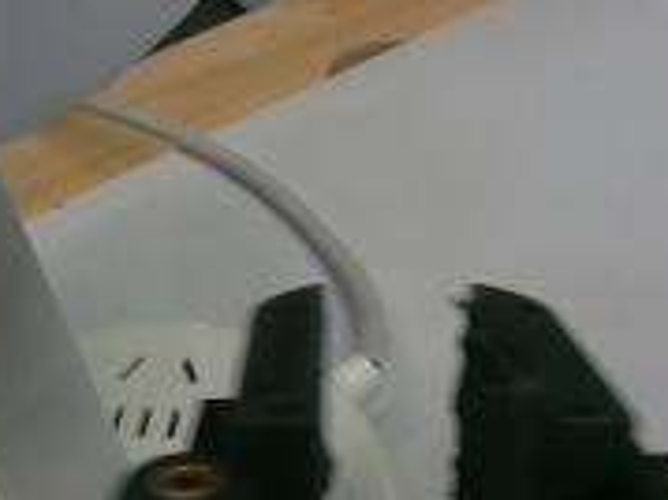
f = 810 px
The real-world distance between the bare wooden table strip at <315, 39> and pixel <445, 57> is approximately 7.8 cm.
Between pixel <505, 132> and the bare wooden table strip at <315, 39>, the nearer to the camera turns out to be pixel <505, 132>.
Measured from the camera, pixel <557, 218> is 25.6 cm away.
